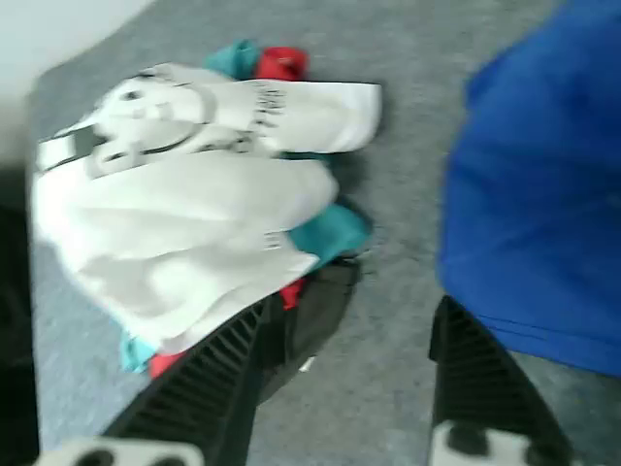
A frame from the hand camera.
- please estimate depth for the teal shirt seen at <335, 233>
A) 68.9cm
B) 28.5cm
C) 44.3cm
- B) 28.5cm
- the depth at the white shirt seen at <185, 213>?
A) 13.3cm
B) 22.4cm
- B) 22.4cm
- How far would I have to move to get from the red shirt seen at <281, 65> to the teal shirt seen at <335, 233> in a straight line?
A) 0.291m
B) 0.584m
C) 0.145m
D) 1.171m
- C) 0.145m
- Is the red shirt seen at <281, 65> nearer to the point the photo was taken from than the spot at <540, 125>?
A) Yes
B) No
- B) No
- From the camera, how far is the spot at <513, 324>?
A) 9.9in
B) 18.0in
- A) 9.9in
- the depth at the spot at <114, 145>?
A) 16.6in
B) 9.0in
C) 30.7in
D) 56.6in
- B) 9.0in
